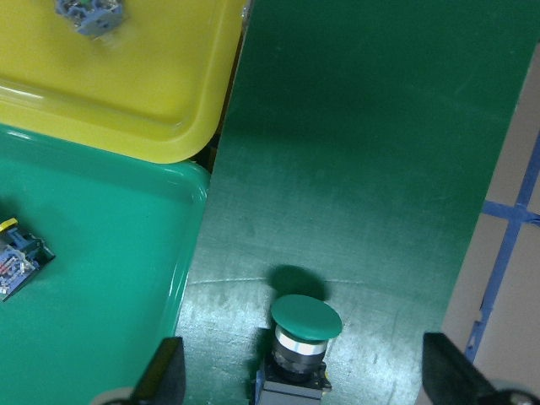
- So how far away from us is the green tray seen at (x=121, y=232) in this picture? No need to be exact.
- 285 millimeters
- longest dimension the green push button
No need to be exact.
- 37 millimeters
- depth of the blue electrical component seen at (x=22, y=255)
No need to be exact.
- 258 millimeters
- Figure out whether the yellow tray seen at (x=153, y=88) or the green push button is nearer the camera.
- the green push button
